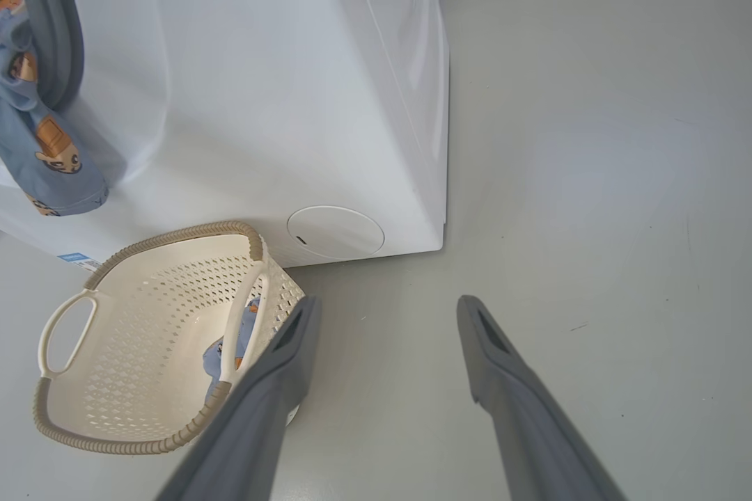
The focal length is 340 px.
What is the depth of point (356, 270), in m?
0.440
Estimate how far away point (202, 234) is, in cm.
38.0
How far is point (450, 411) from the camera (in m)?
0.315
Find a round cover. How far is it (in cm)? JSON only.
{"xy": [334, 232], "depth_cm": 37.0}
